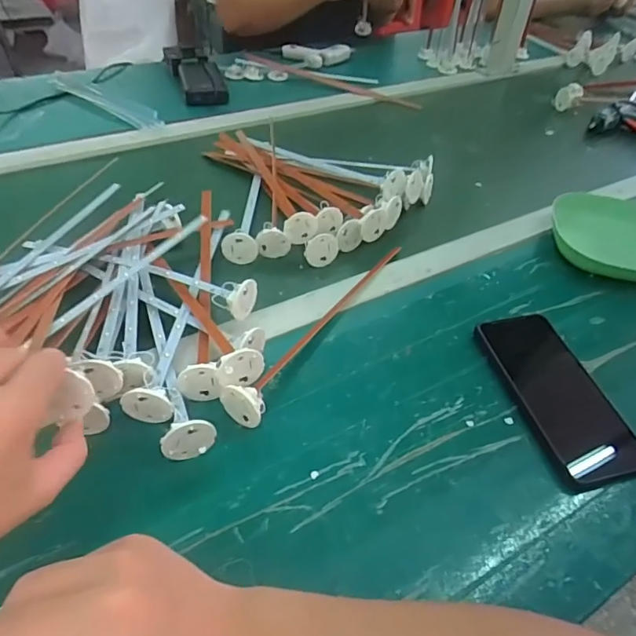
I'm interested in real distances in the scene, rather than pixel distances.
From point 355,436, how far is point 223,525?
119 mm

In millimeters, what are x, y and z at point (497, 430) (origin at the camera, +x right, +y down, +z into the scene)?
(149, 93, 397)

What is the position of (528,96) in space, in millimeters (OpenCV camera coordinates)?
(439, -463, 1001)

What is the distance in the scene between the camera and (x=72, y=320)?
397 mm

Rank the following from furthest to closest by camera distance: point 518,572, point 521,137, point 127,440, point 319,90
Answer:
1. point 319,90
2. point 521,137
3. point 127,440
4. point 518,572

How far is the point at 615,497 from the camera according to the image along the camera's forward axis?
0.364m

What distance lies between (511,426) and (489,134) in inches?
24.34

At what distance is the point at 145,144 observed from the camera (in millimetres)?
726

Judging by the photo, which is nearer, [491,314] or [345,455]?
[345,455]

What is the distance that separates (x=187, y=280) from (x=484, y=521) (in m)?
0.327

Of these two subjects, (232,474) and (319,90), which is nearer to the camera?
(232,474)

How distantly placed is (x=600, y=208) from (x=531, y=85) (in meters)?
0.565

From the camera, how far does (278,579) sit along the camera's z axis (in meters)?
0.311

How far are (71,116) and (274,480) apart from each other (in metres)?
0.714

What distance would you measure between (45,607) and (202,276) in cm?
32.7

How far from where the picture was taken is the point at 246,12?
3.658ft

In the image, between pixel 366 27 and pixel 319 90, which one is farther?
pixel 366 27

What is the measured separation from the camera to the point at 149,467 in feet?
1.148

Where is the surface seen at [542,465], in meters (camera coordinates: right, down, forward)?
(0.178, 0.117, 0.381)

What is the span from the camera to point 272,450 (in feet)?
1.209

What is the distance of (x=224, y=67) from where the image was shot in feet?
3.098

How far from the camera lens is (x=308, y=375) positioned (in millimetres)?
423

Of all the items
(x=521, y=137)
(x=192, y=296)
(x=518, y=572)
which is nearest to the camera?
(x=518, y=572)
